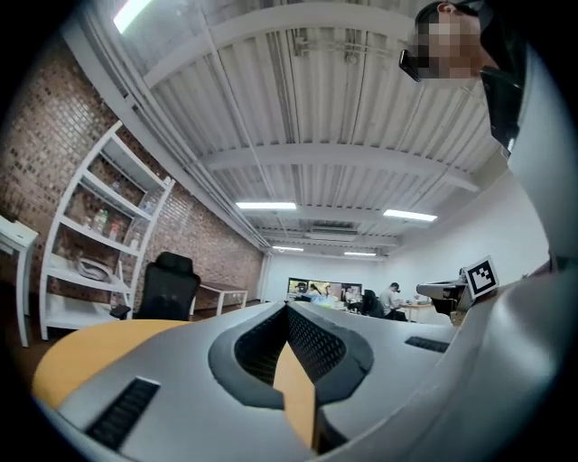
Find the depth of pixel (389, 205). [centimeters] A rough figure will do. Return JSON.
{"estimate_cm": 273}

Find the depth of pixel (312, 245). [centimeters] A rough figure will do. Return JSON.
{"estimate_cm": 529}

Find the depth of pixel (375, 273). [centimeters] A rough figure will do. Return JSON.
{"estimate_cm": 484}

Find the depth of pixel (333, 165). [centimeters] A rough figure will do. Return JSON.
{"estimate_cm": 205}

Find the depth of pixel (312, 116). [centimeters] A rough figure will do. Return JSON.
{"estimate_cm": 138}

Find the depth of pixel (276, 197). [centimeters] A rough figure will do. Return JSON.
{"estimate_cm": 311}

